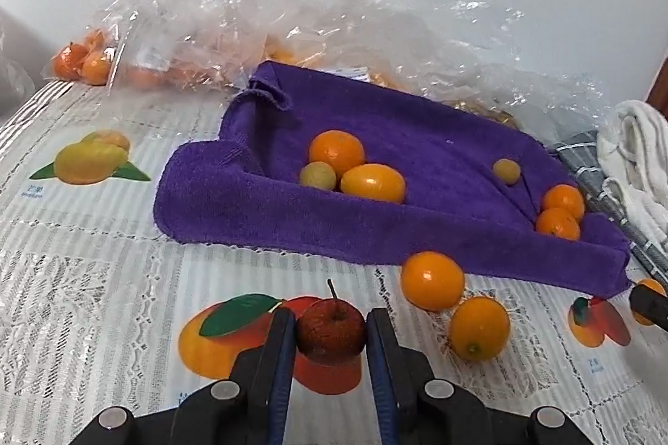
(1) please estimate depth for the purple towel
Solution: 18 cm.
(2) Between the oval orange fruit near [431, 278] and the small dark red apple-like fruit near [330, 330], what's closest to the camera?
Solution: The small dark red apple-like fruit.
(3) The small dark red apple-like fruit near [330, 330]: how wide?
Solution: 2 cm.
